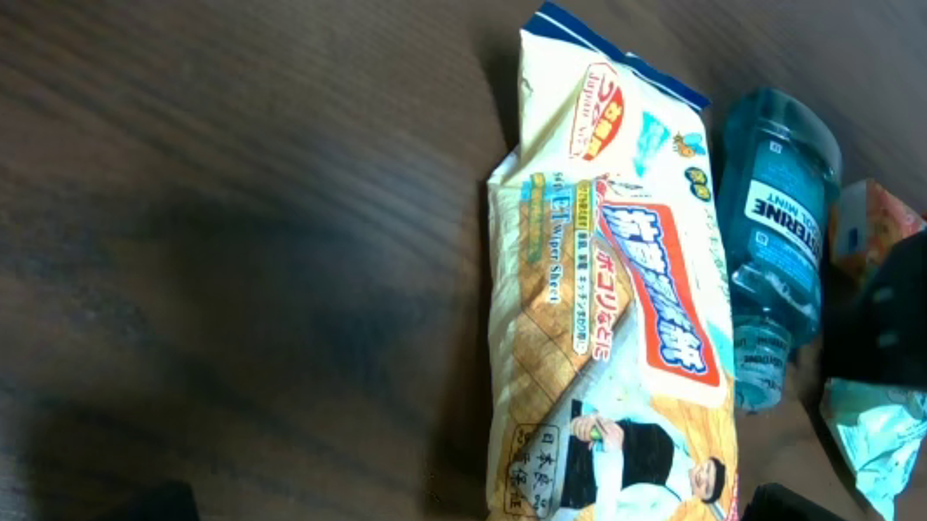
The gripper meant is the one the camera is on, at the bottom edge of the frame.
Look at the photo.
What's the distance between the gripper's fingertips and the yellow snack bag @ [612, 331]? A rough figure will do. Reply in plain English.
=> Distance is 11 centimeters.
